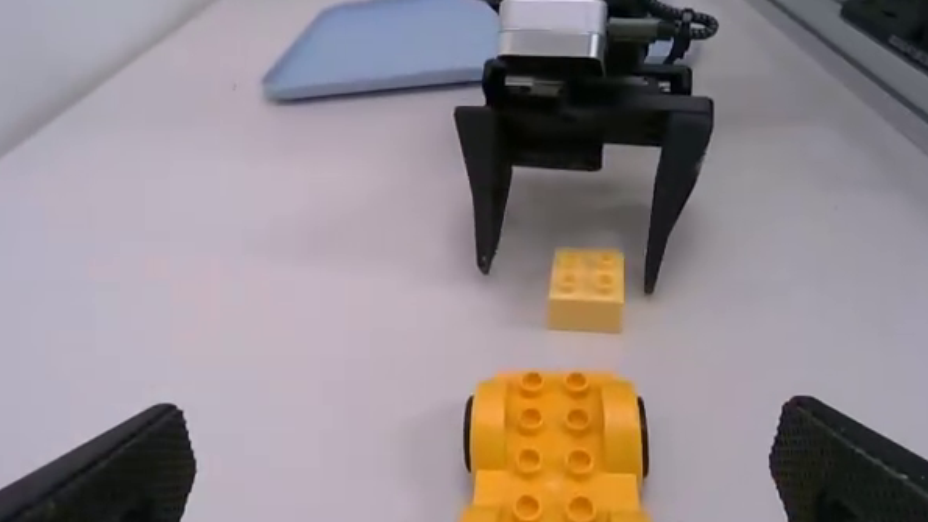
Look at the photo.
Gripper pointing at the pale-yellow plastic block near column 588, row 276 with under 4 cm of offset from its axis? No
What forward distance along the approach axis separates the fingertips from the pale-yellow plastic block near column 588, row 276 (cm)? Answer in a sentence. Along the tool axis, the pale-yellow plastic block near column 588, row 276 sits beyond the tool tip by 16.0 cm.
